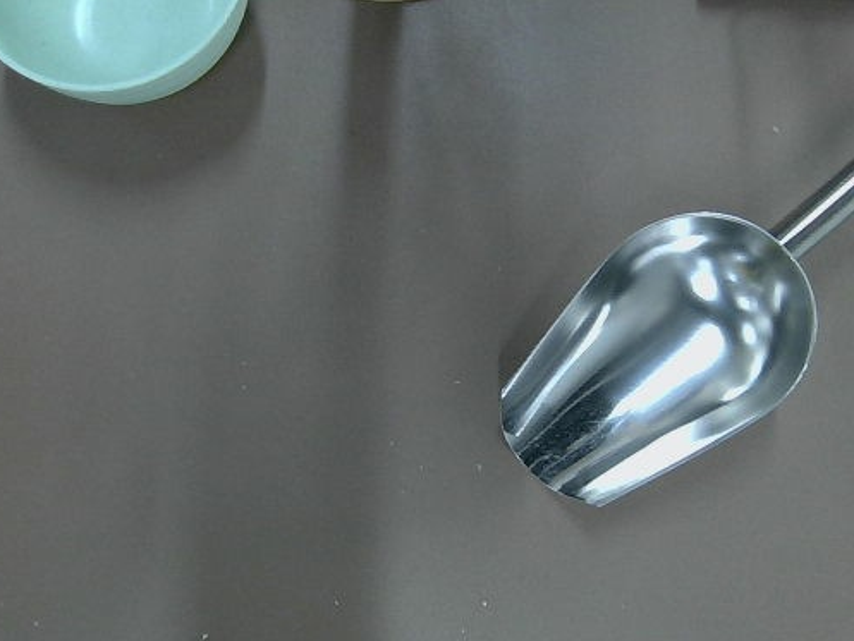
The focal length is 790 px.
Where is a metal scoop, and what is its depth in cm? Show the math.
Pixel: (684, 339)
Edges: (694, 213), (797, 380)
Size in pixels = sqrt((797 - 694)^2 + (380 - 213)^2) = 196 px
Real size ≈ 8.5 cm
Depth = focal length * real size / size in pixels = 790 * 8.5 / 196 = 34.3 cm
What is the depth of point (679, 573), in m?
0.374
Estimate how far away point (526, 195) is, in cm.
39.6
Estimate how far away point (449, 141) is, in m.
0.401
